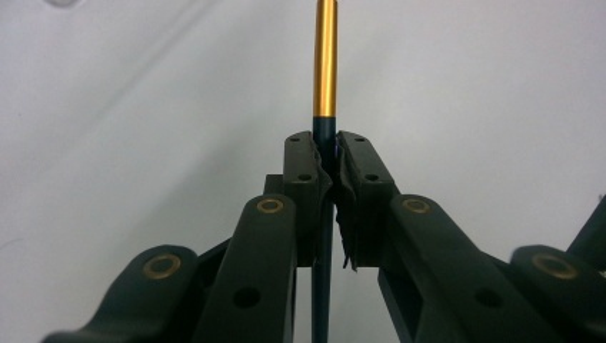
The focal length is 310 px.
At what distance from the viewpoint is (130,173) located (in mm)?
143

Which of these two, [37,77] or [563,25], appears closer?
[37,77]

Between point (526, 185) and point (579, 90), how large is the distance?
7.1 centimetres

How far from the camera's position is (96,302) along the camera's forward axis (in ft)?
0.450

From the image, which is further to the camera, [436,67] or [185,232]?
[436,67]

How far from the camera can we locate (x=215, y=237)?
0.147 metres

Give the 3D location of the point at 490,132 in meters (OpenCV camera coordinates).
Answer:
(0.109, -0.022, 0.177)

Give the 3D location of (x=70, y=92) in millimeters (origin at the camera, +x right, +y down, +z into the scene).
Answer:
(-105, -36, 140)

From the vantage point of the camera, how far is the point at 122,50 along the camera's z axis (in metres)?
0.145

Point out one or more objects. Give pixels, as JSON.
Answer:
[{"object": "gold-tipped stick", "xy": [326, 65]}]

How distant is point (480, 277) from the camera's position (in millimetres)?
52

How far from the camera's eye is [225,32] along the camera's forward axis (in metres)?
0.154

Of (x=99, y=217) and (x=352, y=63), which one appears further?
(x=352, y=63)

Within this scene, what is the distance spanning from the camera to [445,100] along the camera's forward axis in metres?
0.173

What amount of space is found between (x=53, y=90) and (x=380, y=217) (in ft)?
0.502

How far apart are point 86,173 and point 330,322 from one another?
13.6cm

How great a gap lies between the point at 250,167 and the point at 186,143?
33 millimetres

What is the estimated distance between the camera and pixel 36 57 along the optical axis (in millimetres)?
138
